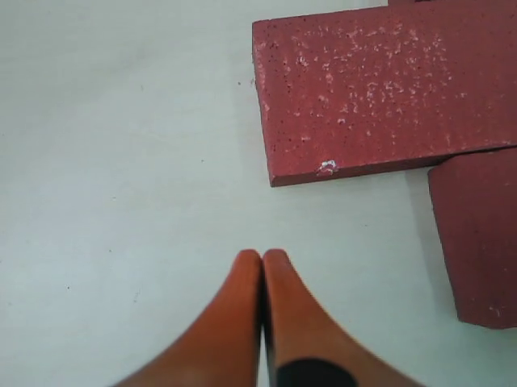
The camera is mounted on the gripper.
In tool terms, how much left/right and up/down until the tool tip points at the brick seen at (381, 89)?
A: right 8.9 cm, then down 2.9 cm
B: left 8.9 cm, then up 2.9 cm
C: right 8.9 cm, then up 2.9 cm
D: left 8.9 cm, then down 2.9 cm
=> C: right 8.9 cm, then up 2.9 cm
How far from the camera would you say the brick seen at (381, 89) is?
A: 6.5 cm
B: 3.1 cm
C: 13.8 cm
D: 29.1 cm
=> D: 29.1 cm
